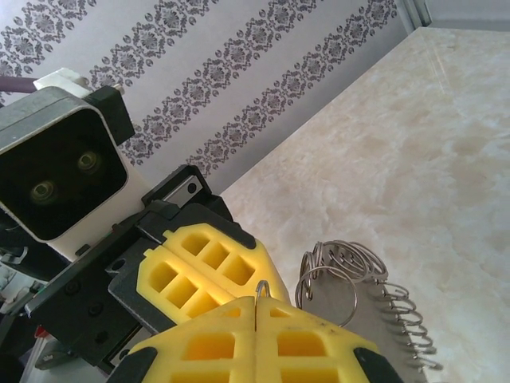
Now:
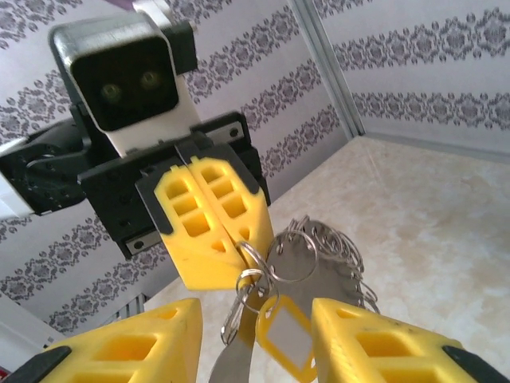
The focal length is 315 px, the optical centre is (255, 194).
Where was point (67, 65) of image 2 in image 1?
moved
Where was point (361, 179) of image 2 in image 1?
[417, 82]
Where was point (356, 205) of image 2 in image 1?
[406, 115]
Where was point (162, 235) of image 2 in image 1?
moved
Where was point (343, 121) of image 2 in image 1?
[401, 9]
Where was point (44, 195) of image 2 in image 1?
moved
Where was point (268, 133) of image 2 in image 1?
[304, 34]
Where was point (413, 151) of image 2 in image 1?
[494, 37]
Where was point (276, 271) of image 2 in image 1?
moved
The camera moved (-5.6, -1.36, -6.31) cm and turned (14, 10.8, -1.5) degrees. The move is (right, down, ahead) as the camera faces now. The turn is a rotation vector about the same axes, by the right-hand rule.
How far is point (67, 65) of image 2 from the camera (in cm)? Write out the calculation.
Same point in image 1: it moved, so can't triangulate
Estimated depth ≈ 12.1 cm
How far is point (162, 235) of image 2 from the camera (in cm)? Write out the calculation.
Same point in image 1: it moved, so can't triangulate
Estimated depth ≈ 13.3 cm
